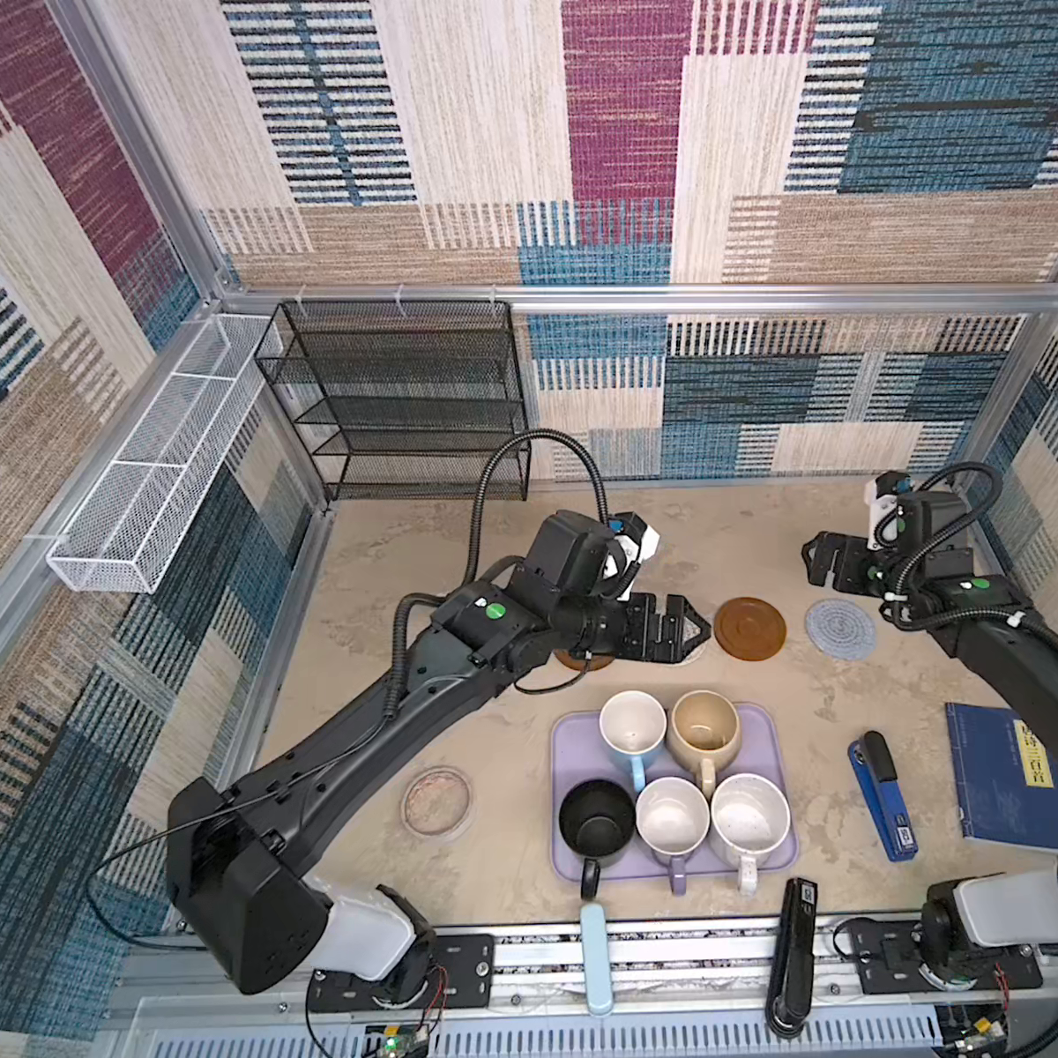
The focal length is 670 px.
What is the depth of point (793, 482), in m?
1.24
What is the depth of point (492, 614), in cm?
52.8
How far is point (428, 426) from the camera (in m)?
1.16
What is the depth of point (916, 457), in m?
1.23
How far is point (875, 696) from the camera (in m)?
0.96
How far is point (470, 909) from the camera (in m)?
0.79
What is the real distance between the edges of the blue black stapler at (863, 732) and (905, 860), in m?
0.15
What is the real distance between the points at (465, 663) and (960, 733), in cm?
73.5
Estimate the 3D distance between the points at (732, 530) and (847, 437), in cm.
27.6
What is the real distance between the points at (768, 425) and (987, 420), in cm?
36.1
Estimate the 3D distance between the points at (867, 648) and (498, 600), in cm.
66.3
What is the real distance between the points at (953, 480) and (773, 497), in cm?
34.6
